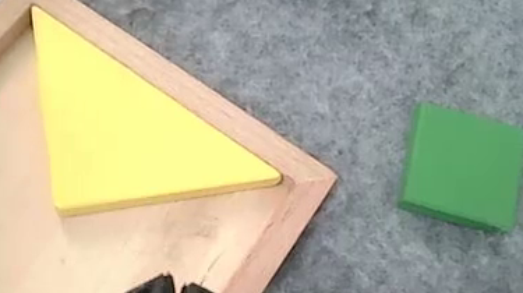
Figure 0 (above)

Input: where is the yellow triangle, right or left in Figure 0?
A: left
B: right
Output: A
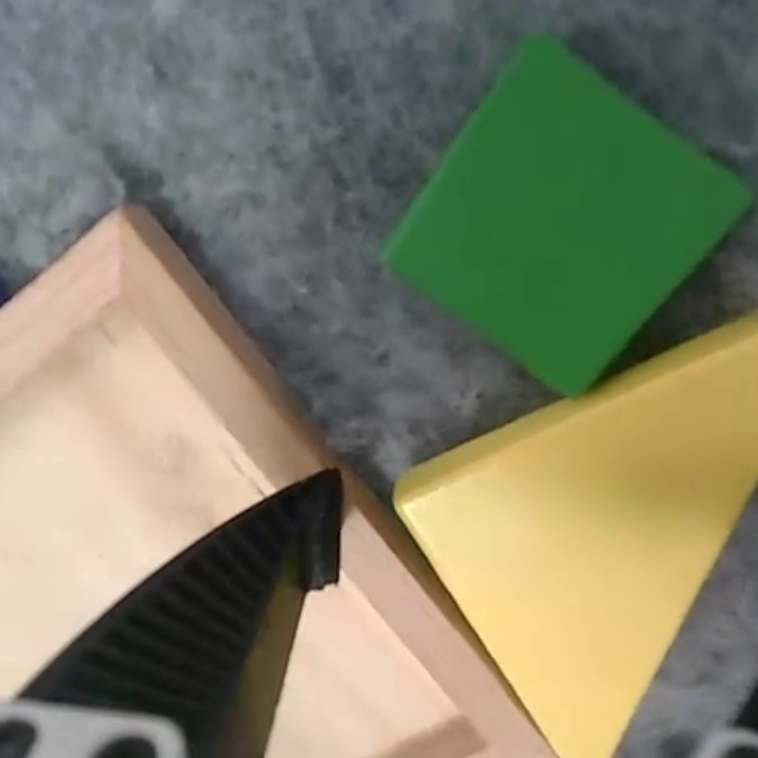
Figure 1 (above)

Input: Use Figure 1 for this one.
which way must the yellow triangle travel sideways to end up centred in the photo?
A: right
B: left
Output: B
